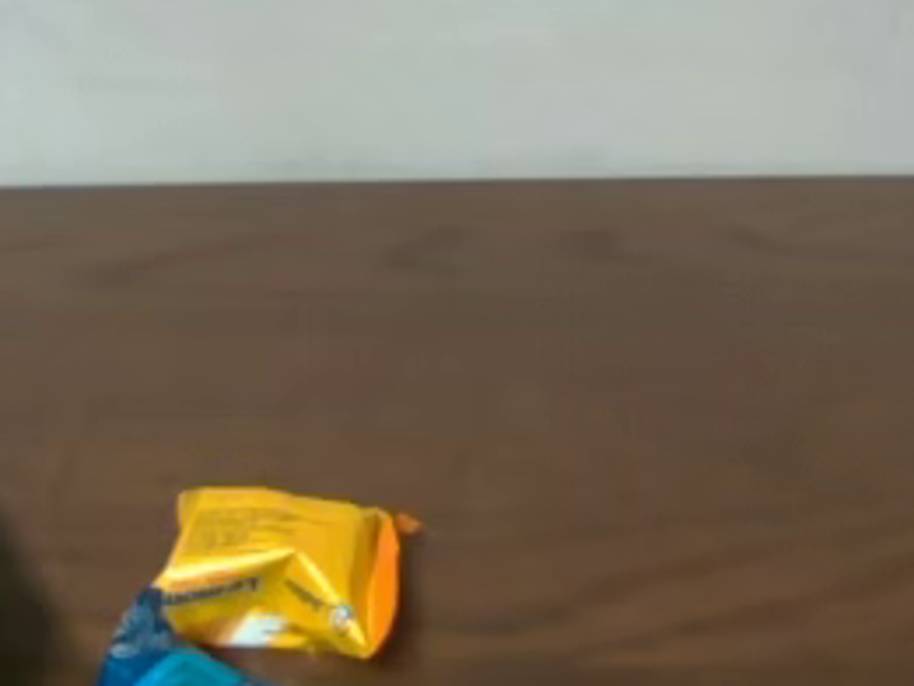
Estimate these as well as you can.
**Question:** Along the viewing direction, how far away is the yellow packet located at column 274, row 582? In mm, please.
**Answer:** The depth is 308 millimetres.

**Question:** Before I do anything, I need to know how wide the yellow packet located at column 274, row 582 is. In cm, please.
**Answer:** Around 4.1 centimetres across.

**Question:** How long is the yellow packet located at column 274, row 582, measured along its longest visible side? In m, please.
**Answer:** 0.062 metres or so.

